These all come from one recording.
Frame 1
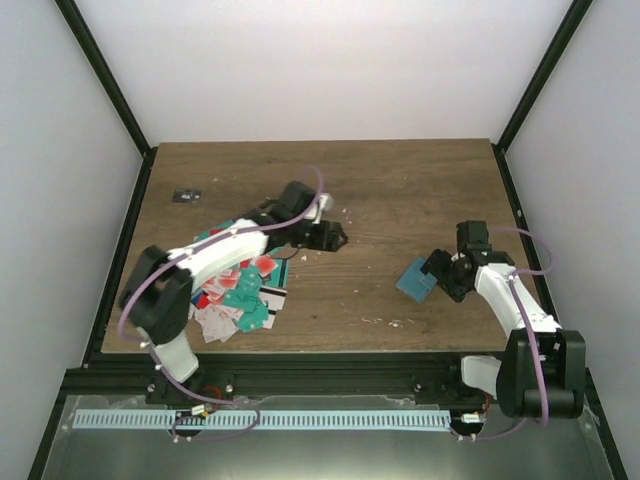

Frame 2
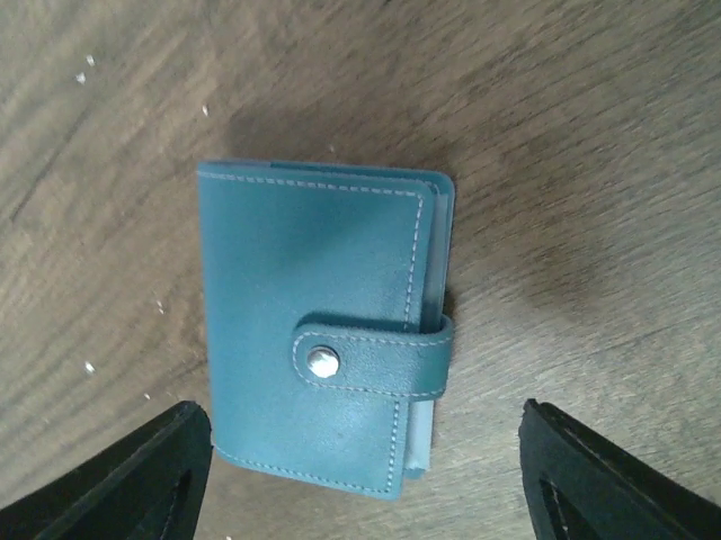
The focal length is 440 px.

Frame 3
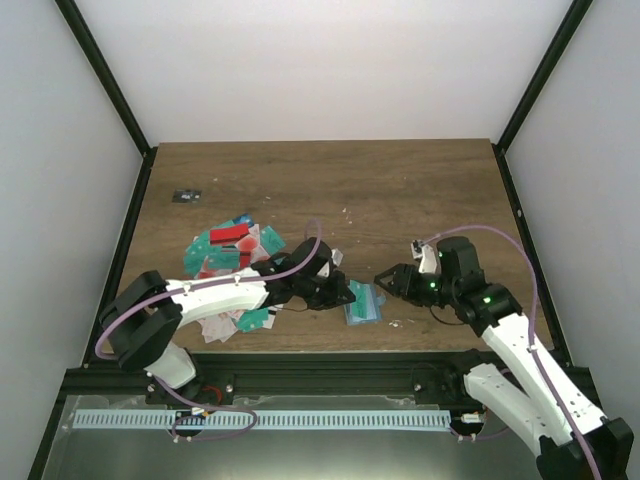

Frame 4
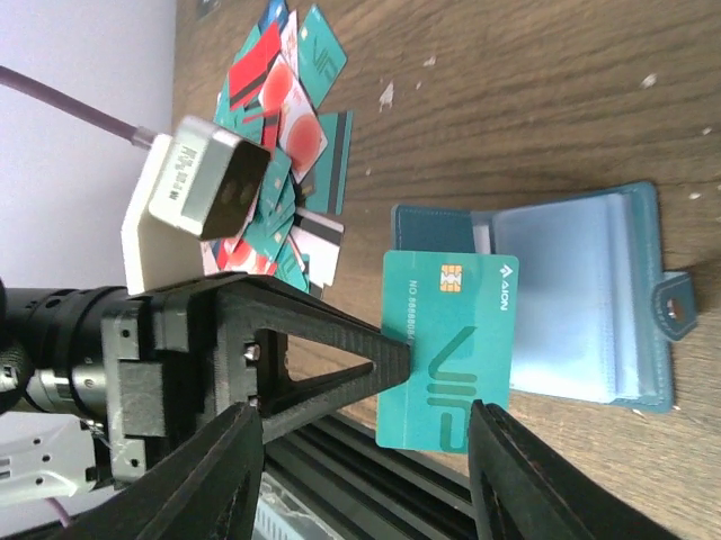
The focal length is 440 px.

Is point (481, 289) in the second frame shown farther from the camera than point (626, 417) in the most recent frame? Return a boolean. false
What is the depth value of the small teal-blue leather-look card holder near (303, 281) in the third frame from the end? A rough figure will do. 5 in
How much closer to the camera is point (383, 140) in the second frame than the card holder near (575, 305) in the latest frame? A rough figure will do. 3 in
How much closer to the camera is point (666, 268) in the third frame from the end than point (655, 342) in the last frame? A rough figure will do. 3 in
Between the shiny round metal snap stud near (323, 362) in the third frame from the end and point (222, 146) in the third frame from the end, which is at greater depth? point (222, 146) in the third frame from the end
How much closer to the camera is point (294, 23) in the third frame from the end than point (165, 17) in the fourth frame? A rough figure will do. 24 in
